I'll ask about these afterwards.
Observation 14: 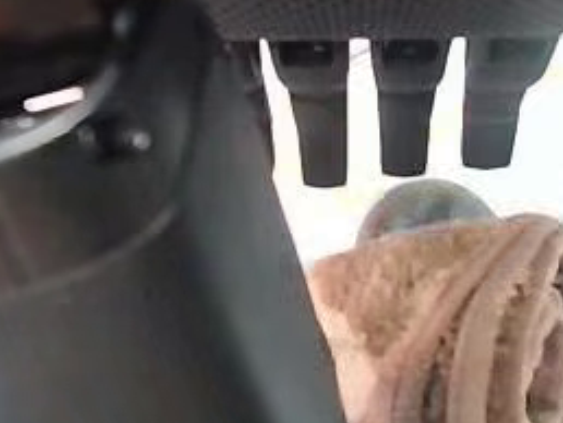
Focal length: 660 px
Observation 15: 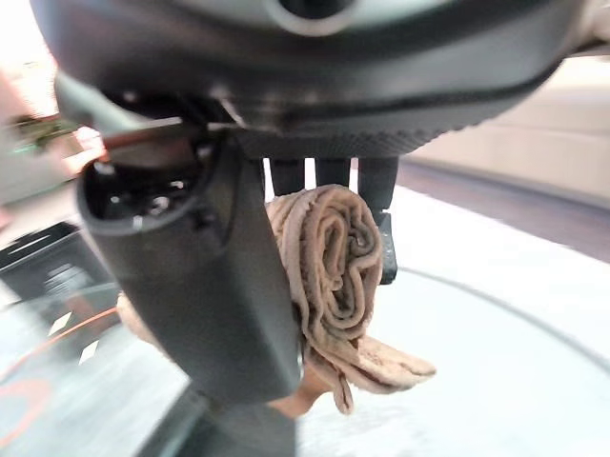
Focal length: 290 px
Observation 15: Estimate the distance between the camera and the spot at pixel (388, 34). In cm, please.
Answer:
4.6 centimeters
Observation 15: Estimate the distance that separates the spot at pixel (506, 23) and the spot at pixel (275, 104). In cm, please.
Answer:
3.9 centimeters
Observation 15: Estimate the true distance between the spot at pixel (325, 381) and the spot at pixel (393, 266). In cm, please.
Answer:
5.0 centimeters
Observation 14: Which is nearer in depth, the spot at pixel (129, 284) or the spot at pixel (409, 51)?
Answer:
the spot at pixel (129, 284)
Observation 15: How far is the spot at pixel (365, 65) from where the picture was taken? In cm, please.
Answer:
4.9 centimeters
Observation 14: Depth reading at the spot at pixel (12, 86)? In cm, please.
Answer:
6.6 centimeters
